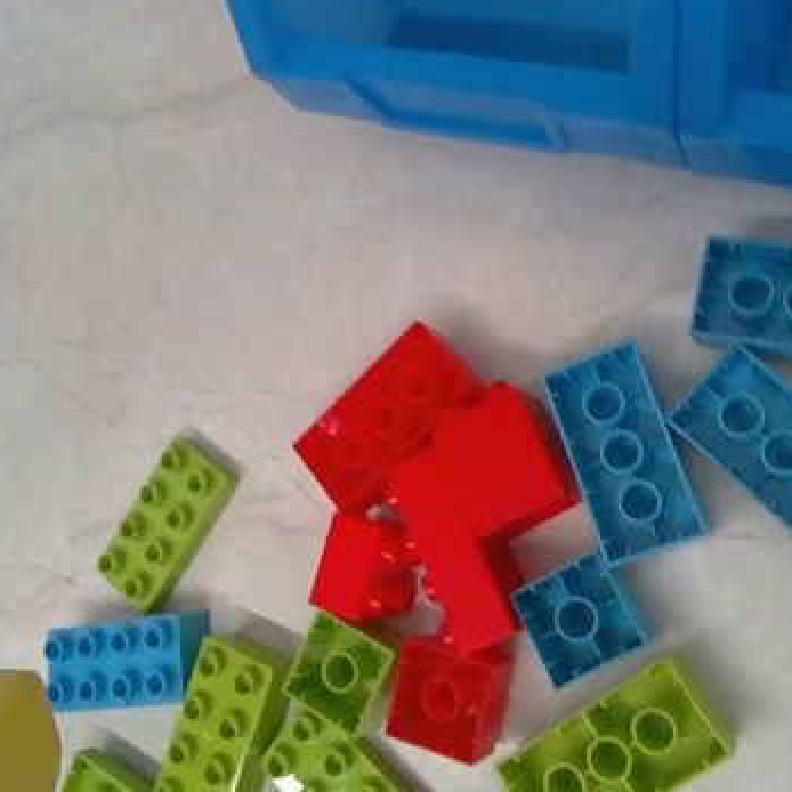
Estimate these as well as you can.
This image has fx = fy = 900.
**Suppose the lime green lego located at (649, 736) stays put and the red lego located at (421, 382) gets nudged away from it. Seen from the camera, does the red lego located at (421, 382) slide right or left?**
Left.

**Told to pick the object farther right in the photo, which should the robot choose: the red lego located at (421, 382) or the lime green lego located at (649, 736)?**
The lime green lego.

